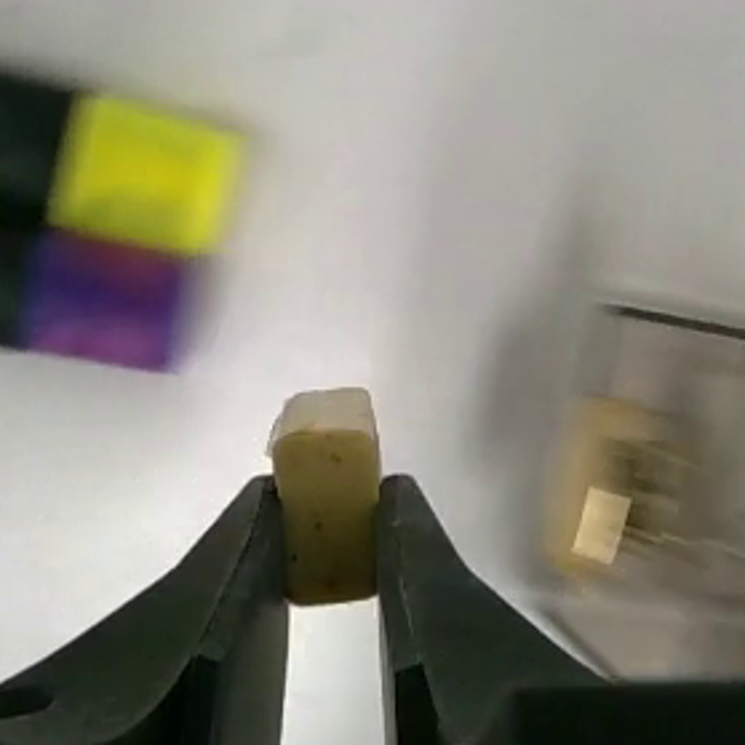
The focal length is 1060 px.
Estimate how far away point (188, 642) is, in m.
0.087
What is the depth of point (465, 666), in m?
0.081
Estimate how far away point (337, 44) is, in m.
0.234
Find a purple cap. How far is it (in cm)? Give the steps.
Pixel: (105, 303)
Endpoints: (27, 288), (180, 313)
Size in the image = sqrt((180 - 27)**2 + (313 - 288)**2) = 155 px
Actual size ~ 3.1 cm
Depth = focal length * actual size / size in the image = 1060 * 3.1 / 155 = 21.2 cm
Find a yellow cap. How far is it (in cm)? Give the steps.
Pixel: (145, 180)
Endpoints: (58, 156), (230, 197)
Size in the image = sqrt((230 - 58)**2 + (197 - 156)**2) = 177 px
Actual size ~ 3.5 cm
Depth = focal length * actual size / size in the image = 1060 * 3.5 / 177 = 21.0 cm
